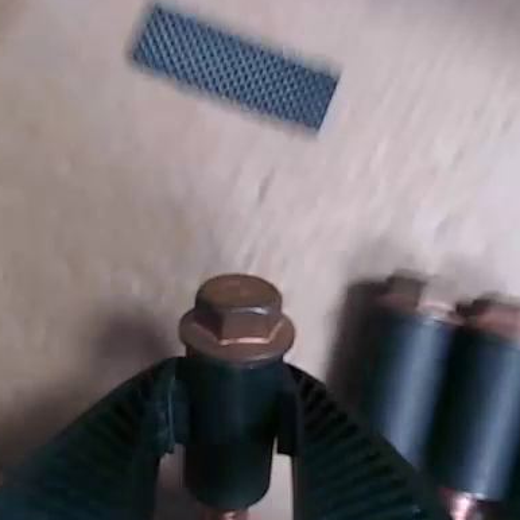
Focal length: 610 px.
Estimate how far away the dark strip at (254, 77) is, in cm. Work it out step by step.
Physical size: about 5.0 cm
Opposite edges: (135, 30), (329, 107)
Size in the image = sqrt((329 - 135)^2 + (107 - 30)^2) = 209 px
Depth = focal length * physical size / size in the image = 610 * 5.0 / 209 = 14.6 cm
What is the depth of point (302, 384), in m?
0.126
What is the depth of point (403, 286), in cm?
14.1
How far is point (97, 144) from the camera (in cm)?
14.4
